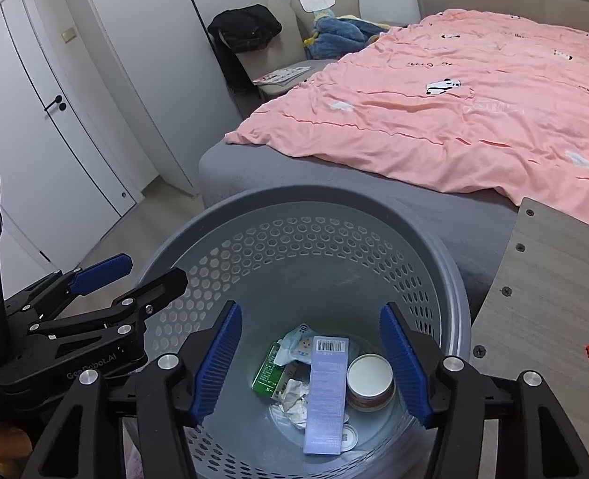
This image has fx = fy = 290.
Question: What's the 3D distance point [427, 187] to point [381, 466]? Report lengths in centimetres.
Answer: 40.9 centimetres.

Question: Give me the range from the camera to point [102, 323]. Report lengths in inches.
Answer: 4.6 inches.

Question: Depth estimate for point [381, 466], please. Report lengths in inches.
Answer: 3.9 inches.

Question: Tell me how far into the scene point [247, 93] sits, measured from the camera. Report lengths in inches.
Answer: 60.2 inches.

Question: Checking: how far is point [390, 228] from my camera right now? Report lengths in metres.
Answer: 0.213 metres.

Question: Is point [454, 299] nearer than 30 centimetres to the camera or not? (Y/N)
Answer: Y.

